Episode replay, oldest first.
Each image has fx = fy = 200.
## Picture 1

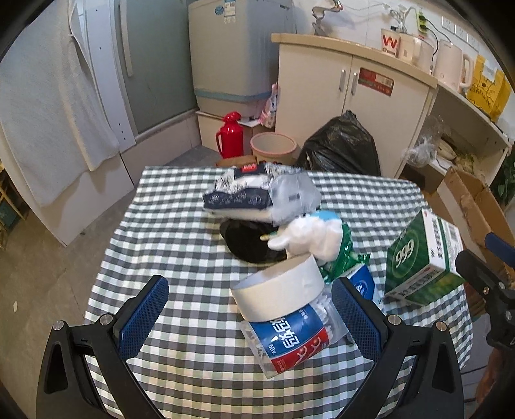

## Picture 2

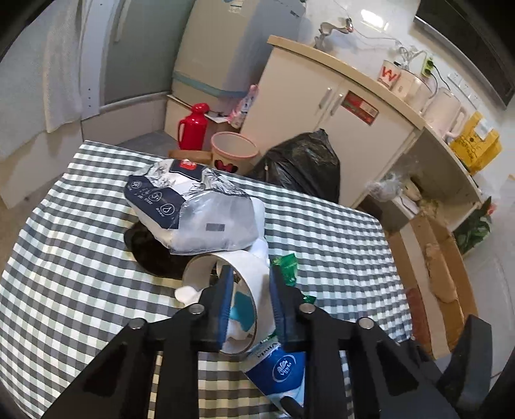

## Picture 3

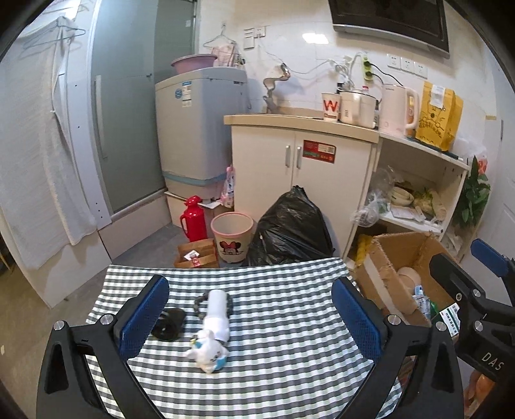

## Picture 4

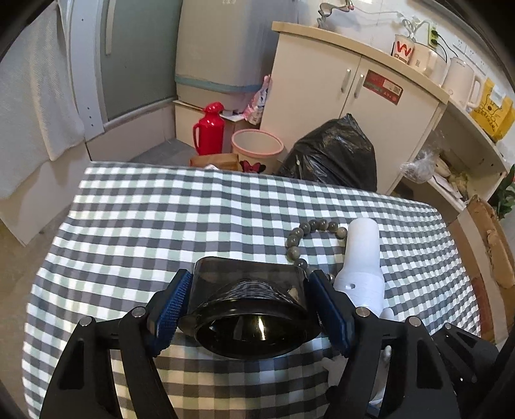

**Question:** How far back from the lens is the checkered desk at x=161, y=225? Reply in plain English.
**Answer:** Its depth is about 0.163 m.

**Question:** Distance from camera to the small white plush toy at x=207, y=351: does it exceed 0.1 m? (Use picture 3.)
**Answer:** Yes

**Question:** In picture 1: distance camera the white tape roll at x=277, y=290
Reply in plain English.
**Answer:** It's roughly 0.135 m from the lens.

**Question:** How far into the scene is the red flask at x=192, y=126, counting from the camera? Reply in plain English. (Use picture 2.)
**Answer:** Looks like 0.832 m.

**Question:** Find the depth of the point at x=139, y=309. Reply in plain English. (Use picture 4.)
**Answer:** The depth is 0.073 m.

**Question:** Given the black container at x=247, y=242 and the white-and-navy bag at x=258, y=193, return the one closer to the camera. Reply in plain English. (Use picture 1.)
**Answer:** Looks like the white-and-navy bag.

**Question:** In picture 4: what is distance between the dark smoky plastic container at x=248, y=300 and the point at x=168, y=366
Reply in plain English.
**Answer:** About 0.083 m, straight-line.

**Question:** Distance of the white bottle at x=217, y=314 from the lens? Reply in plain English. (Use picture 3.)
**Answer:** It's 0.290 m away.

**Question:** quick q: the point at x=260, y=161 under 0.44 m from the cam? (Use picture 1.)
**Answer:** No

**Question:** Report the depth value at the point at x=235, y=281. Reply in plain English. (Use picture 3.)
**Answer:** I'd say 0.403 m.

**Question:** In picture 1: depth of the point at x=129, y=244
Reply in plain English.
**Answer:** It's about 0.245 m away.

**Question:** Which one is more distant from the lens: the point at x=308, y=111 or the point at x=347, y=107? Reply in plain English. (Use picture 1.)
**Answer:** The point at x=308, y=111 is deeper.

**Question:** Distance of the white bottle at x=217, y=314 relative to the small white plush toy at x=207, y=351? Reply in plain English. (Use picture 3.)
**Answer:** About 0.072 m, straight-line.

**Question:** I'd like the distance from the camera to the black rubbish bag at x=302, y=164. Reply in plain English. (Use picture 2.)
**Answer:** 0.743 m from the camera.

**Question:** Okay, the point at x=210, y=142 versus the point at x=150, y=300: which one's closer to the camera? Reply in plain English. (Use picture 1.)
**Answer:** The point at x=150, y=300 sits closer.

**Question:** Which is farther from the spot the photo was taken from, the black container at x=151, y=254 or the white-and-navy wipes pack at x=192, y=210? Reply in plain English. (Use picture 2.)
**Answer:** The farther one is the black container.

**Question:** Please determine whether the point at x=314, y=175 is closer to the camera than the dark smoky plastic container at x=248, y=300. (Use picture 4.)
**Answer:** No

